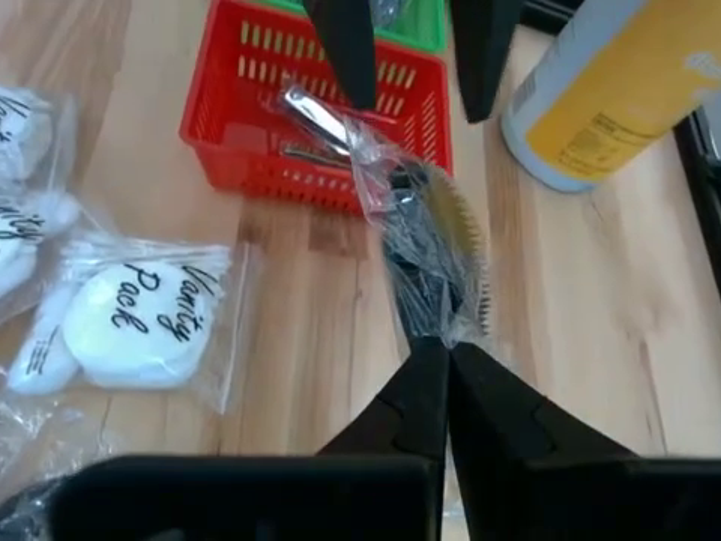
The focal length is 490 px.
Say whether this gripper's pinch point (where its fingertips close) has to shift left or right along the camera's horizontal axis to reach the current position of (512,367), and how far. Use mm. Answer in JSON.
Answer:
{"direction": "right", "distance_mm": 82}

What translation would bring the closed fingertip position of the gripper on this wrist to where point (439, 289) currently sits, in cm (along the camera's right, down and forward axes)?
(-0.1, -1.5, 0.5)

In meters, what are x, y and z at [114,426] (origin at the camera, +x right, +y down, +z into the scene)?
(-0.117, 0.075, 0.243)

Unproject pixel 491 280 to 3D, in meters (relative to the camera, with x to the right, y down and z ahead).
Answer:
(0.093, 0.007, 0.339)

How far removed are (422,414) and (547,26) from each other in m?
0.518

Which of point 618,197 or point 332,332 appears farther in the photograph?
point 618,197

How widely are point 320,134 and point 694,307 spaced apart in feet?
1.093

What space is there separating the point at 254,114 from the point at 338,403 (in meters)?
0.199

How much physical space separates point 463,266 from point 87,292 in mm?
200

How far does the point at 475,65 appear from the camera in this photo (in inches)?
5.89

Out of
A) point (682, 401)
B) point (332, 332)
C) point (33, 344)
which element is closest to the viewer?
point (33, 344)

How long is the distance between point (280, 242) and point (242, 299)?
0.044 meters

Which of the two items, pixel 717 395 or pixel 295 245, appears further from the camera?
pixel 717 395

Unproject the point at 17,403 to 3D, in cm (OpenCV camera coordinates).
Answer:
(-15.6, 6.1, 23.5)

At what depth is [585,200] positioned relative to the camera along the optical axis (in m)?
0.399

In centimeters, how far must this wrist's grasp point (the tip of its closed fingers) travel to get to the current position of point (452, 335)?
0.5

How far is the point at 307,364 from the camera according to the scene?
281mm

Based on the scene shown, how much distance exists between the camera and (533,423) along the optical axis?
6.5cm

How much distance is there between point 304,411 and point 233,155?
0.466 feet

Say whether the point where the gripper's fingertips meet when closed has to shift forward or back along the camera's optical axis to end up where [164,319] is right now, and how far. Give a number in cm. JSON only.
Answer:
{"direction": "forward", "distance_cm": 13.6}

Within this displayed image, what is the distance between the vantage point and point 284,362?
277 millimetres

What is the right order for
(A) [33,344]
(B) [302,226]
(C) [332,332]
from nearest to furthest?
1. (A) [33,344]
2. (C) [332,332]
3. (B) [302,226]

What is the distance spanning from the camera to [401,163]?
129 mm

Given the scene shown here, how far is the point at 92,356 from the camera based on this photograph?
0.756 feet

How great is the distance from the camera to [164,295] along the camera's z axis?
0.819ft

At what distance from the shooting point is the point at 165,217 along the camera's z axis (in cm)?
29.4
